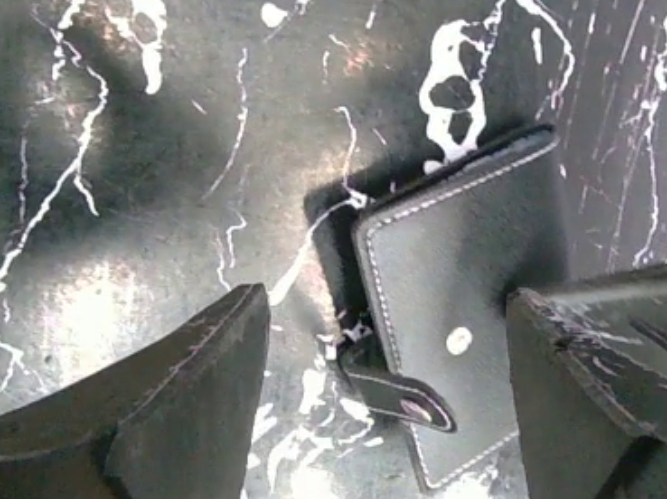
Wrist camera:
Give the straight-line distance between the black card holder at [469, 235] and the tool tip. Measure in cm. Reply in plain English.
The black card holder sits 7.0cm from the gripper's fingertips.
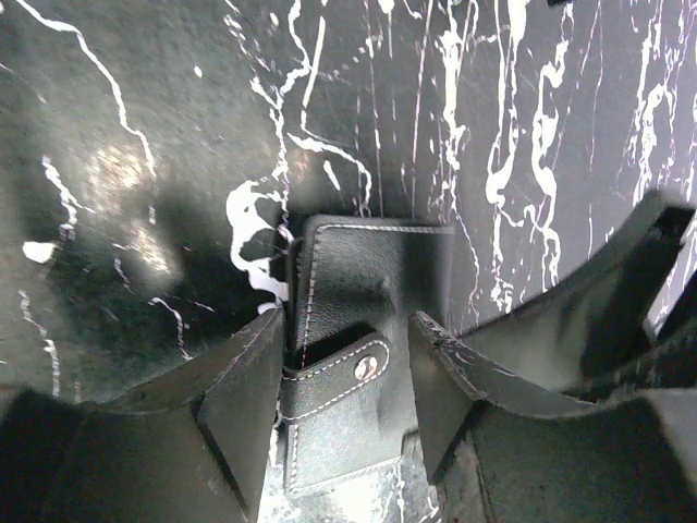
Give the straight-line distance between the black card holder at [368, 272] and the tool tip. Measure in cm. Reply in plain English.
The black card holder sits 1.9cm from the gripper's fingertips.
